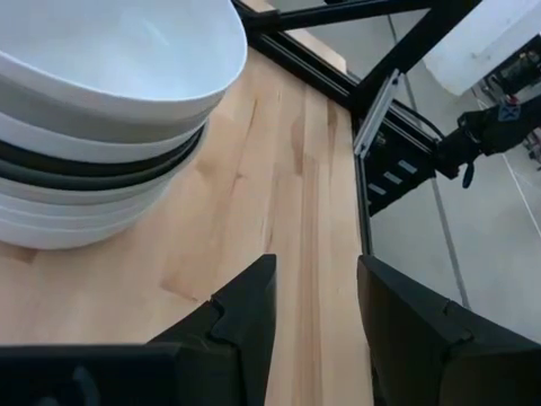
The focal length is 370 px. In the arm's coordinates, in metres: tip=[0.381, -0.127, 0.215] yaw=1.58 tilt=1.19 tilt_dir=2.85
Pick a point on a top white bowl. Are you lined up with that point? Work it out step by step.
Top white bowl: pixel (138, 60)
Where the gripper would land if lowered straight down: below the picture
Gap right in the picture ≈ -0.076 m
Gap up in the picture ≈ 0.173 m
Picture right, in the arm's axes = (cos(yaw), sin(yaw)) = (cos(1.58), sin(1.58)) = (-0.009, 1.000)
Picture up, in the arm's axes = (-sin(yaw), cos(yaw)) = (-1.000, -0.009)
Move = gap right * picture right + gap up * picture up = -0.076 * (-0.009, 1.000) + 0.173 * (-1.000, -0.009) = (-0.172, -0.078) m
Goal = tip + move = (0.381, -0.127) + (-0.172, -0.078) = (0.209, -0.205) m
Distance to move = sqrt((-0.172)^2 + (-0.078)^2) = 0.189 m
Lined up (within 0.02 m)? 0.189 >= 0.02, so no
